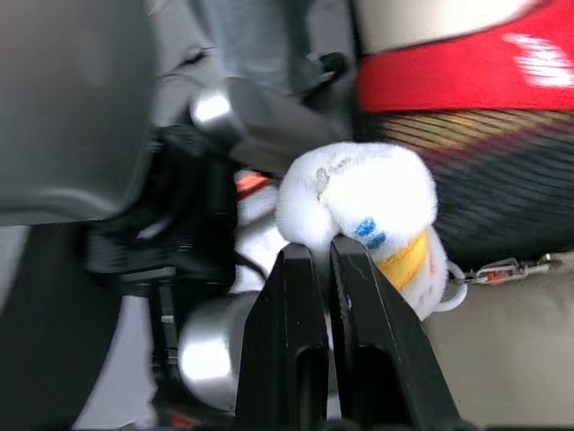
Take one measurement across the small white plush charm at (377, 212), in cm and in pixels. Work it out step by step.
Real size ~ 5.8 cm
Endpoints: (292, 164), (445, 251)
Size in the image = sqrt((445 - 292)**2 + (251 - 164)**2) = 176 px
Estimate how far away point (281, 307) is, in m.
0.07
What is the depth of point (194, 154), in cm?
25.4
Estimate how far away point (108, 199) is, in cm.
16.0
